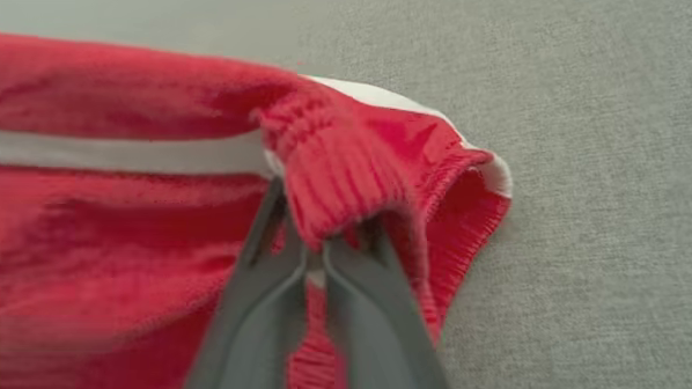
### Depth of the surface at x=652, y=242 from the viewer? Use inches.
8.0 inches.

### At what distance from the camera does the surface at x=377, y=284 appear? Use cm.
7.9 centimetres.

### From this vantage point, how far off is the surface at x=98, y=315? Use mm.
133 millimetres.

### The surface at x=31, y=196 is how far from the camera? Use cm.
12.7 centimetres.

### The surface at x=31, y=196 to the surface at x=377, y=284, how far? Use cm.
9.2 centimetres.

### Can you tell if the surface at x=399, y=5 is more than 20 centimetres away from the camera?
Yes.

